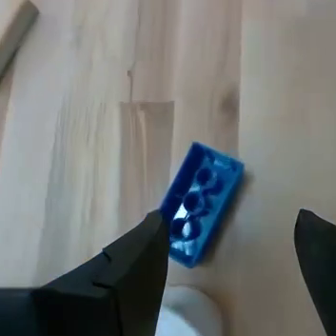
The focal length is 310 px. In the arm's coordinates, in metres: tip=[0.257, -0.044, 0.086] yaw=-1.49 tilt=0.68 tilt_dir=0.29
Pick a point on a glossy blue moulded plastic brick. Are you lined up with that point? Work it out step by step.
Glossy blue moulded plastic brick: at (200, 203)
Where the gripper would land, going straight down: (241, 246)
Offset right in the image: about -0.021 m
Offset up in the image: about 0.022 m
Image right, in the arm's axes = (cos(yaw), sin(yaw)) = (cos(-1.49), sin(-1.49)) = (0.081, -0.997)
Image up, in the arm's axes = (-sin(yaw), cos(yaw)) = (0.997, 0.081)
Move = offset right * image right + offset up * image up = -0.021 * (0.081, -0.997) + 0.022 * (0.997, 0.081) = (0.020, 0.023) m
Target = tip + move = (0.257, -0.044) + (0.020, 0.023) = (0.277, -0.021) m
Distance to move = sqrt(0.020^2 + 0.023^2) = 0.030 m
Lined up (within 0.02 m)? 0.030 >= 0.02, so no
